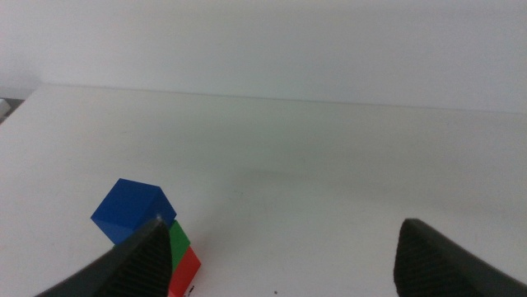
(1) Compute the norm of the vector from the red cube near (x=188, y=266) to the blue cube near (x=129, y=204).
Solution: Close to 12.8 cm.
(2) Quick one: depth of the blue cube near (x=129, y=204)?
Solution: Maybe 35.0 cm.
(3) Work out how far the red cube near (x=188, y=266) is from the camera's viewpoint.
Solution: The depth is 43.7 cm.
